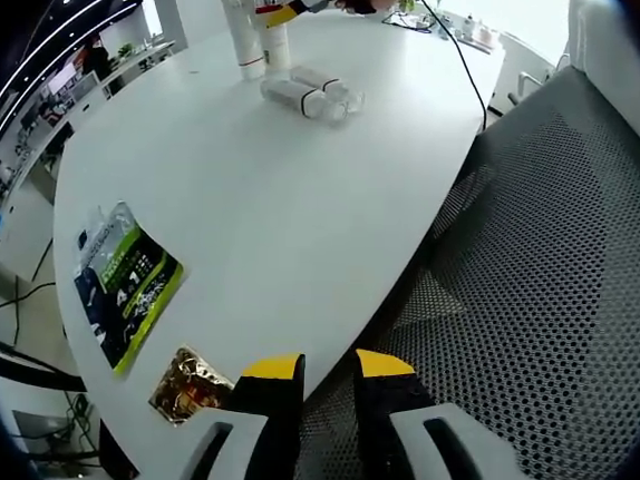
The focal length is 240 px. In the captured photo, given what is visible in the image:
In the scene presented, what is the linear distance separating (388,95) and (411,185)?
0.170 m

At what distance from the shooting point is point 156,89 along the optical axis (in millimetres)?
388

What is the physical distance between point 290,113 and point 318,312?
0.222 m

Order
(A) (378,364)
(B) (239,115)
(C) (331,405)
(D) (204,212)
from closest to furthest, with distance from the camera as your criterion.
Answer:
(A) (378,364)
(C) (331,405)
(D) (204,212)
(B) (239,115)

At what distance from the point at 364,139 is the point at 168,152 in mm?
231

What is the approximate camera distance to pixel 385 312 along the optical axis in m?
0.143

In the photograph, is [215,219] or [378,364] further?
[215,219]

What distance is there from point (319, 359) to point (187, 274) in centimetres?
11.2

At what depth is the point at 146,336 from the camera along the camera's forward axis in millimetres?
133

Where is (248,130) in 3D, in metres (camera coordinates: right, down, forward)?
(-0.080, -0.121, 0.233)

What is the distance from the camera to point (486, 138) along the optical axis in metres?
0.221

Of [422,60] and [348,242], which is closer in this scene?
[348,242]

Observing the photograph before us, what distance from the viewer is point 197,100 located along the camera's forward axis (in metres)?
0.297

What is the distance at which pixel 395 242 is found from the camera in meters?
0.160

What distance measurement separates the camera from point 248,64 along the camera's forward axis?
0.287 metres

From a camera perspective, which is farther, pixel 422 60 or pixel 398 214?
pixel 422 60

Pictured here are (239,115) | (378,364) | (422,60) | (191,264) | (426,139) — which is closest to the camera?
(378,364)

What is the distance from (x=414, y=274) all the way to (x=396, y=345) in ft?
0.172

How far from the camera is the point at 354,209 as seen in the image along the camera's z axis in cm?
17.4

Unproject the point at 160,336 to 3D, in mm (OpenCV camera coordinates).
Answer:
(-118, 70, 133)

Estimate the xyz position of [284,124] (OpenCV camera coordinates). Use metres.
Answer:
(-0.039, -0.127, 0.234)

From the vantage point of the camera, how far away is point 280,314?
14.1 centimetres

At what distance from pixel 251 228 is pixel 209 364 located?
0.102 meters
